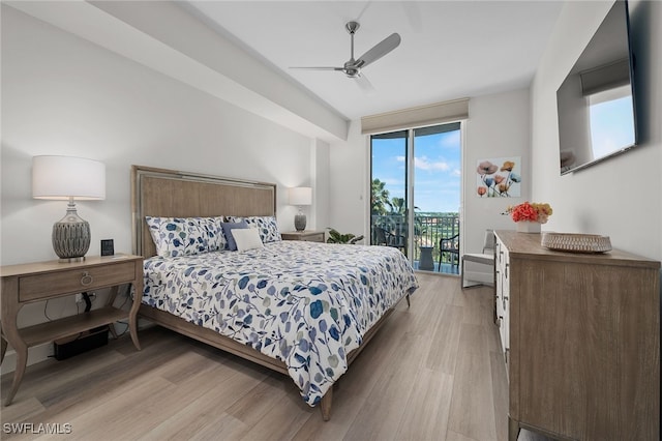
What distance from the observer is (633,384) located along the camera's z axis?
1.03 m

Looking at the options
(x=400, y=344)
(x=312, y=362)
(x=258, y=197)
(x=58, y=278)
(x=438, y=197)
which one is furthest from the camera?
(x=438, y=197)

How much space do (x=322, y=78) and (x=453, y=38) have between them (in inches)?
63.5

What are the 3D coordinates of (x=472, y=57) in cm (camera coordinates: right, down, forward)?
(165, -190, 315)

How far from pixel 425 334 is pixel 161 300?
2303 millimetres

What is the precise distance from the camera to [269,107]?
363 cm

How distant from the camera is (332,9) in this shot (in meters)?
2.41

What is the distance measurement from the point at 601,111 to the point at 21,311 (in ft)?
12.8

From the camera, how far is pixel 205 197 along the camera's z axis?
10.6ft

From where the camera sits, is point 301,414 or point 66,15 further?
point 66,15

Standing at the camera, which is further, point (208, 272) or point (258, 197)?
point (258, 197)

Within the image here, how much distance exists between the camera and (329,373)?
4.75 feet

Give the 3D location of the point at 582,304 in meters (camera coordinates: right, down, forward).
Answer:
(1.03, 0.35, 1.11)

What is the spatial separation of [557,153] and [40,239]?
439cm

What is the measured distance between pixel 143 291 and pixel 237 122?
7.88 ft

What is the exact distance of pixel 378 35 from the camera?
2746mm

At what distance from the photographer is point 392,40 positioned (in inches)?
88.1

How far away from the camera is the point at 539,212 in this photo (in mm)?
2127

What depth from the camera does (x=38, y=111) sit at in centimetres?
204

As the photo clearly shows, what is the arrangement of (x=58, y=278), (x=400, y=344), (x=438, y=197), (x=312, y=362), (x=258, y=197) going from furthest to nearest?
(x=438, y=197), (x=258, y=197), (x=400, y=344), (x=58, y=278), (x=312, y=362)

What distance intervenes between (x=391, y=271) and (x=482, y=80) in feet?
10.00

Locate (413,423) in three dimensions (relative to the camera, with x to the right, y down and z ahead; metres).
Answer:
(0.44, 1.08, 1.43)

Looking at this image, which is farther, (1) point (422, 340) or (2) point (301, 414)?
(1) point (422, 340)
